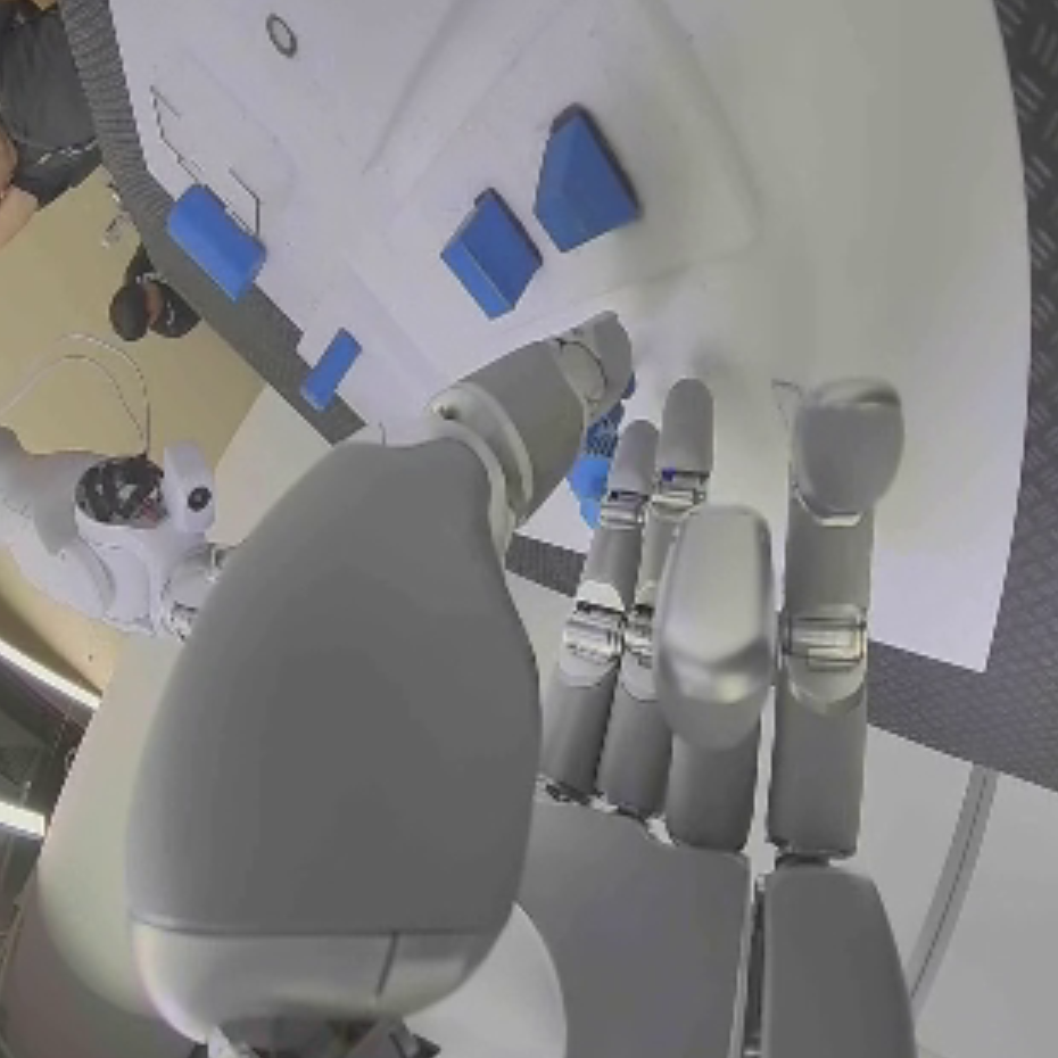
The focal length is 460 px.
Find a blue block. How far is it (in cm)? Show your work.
Pixel: (585, 189)
Edges: (549, 131), (601, 235)
Apparent size = √((601 − 549)² + (235 − 131)²) = 116 px
Real size ≈ 2.1 cm
Depth = focal length × real size / apparent size = 460 × 2.1 / 116 = 8.3 cm
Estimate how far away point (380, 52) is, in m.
0.091
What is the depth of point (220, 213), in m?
0.215
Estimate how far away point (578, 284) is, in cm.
11.9
